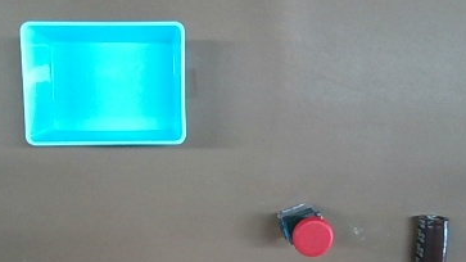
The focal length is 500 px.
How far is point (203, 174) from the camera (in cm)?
52.9
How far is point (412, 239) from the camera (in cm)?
55.1
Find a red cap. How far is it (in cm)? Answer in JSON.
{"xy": [313, 235], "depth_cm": 46.6}
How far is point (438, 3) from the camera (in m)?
0.514
